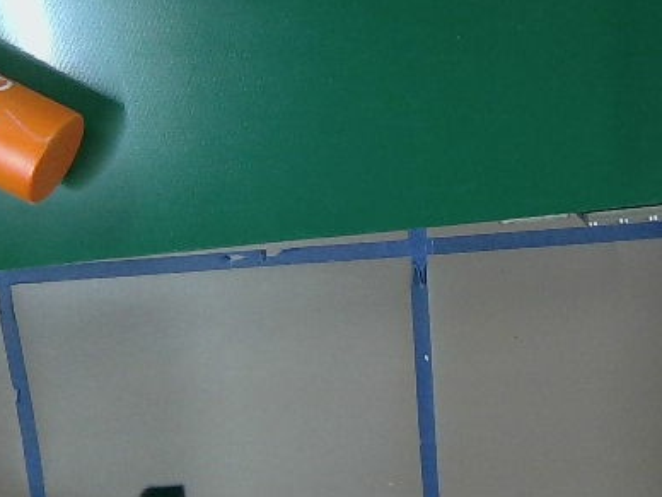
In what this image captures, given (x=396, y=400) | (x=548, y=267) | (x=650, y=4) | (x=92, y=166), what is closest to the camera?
(x=650, y=4)

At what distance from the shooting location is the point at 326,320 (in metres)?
0.468

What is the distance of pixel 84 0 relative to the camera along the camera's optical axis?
361 millimetres

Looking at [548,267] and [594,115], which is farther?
[548,267]

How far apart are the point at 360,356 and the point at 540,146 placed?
0.578 feet

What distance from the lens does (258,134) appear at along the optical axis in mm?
370

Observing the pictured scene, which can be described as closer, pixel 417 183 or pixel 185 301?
pixel 417 183

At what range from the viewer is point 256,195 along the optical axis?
0.377 m

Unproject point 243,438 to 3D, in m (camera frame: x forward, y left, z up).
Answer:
(0.493, 0.053, -0.115)

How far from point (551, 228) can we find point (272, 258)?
16.0 centimetres

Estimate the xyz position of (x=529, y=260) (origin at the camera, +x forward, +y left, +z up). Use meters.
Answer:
(0.449, -0.113, -0.007)

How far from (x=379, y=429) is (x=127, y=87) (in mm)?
250

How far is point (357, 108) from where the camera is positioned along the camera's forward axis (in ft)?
1.191

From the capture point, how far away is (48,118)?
353 mm

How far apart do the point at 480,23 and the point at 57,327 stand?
30.2cm

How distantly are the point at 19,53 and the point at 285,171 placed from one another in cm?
13.4

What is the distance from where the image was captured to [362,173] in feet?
1.215

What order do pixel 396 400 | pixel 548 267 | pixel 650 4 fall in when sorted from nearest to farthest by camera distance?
pixel 650 4
pixel 548 267
pixel 396 400

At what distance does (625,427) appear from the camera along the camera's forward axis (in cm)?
47.5

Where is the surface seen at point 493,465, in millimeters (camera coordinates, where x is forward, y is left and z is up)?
(488, -100, -132)

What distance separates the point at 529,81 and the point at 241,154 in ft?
0.450

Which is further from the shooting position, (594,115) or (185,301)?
(185,301)

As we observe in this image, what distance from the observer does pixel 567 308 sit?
1.497 ft
